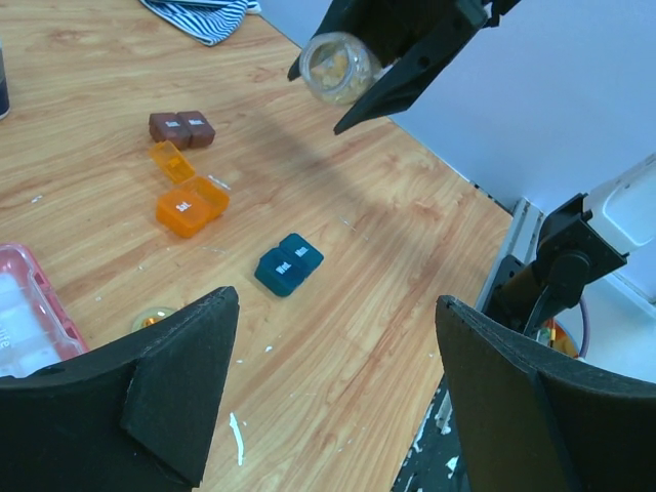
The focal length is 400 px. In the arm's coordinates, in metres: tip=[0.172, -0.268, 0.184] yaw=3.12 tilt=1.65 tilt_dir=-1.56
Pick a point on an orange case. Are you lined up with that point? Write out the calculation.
Orange case: pixel (195, 202)
Spot straight below the gripper: (226, 445)
Gap right in the picture ≈ -0.074 m
Gap up in the picture ≈ 0.182 m
Picture right, in the arm's axes = (cos(yaw), sin(yaw)) = (cos(3.12), sin(3.12)) = (-1.000, 0.022)
Picture up, in the arm's axes = (-sin(yaw), cos(yaw)) = (-0.022, -1.000)
Move = gap right × picture right + gap up × picture up = -0.074 × (-1.000, 0.022) + 0.182 × (-0.022, -1.000) = (0.070, -0.184) m
Goal = tip + move = (0.172, -0.268) + (0.070, -0.184) = (0.242, -0.452) m
Distance to move = √(0.070² + (-0.184)²) = 0.197 m
Lined up (within 0.02 m)? 0.197 ≥ 0.02, so no
